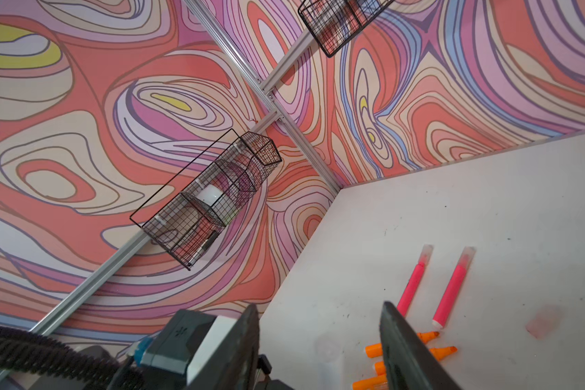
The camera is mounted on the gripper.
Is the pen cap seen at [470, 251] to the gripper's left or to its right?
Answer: right
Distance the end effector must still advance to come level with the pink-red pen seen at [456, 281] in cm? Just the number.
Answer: 19.3
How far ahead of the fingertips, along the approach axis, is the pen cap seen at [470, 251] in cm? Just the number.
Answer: 23.0
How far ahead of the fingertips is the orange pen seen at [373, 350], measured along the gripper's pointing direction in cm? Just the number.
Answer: 15.3
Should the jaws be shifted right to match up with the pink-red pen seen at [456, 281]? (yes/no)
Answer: Yes
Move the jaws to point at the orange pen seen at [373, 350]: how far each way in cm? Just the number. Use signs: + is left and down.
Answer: [-9.6, 30.0]
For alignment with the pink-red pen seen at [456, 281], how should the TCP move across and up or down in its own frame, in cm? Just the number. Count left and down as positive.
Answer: [-22.4, 20.4]
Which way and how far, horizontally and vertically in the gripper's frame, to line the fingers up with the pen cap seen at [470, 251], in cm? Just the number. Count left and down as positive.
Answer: [-26.1, 18.0]
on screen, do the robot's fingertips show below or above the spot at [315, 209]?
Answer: Below
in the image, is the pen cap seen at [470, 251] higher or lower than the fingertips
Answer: Higher
